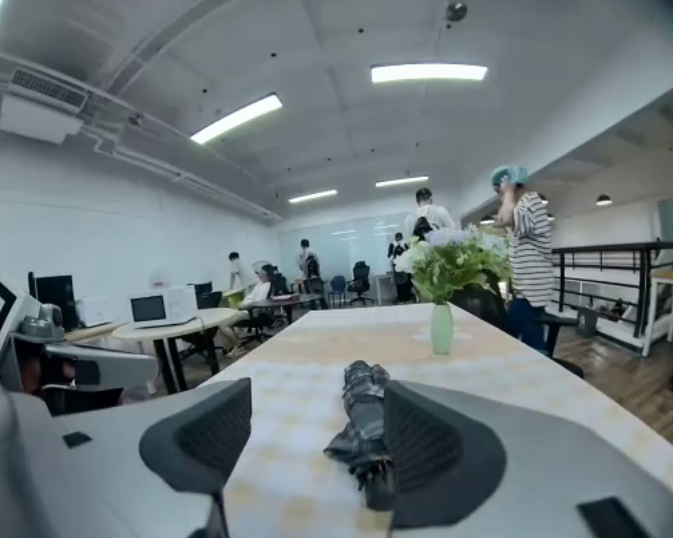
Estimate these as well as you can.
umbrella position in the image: column 363, row 424
